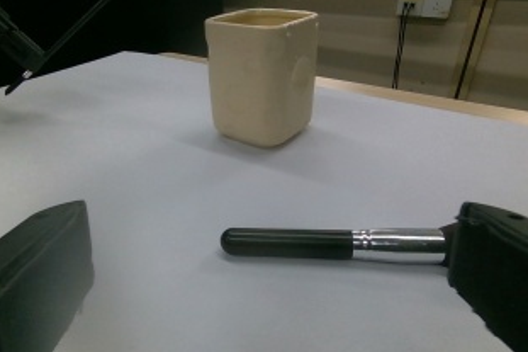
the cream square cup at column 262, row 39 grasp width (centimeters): 9.6
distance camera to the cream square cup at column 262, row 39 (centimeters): 28.7
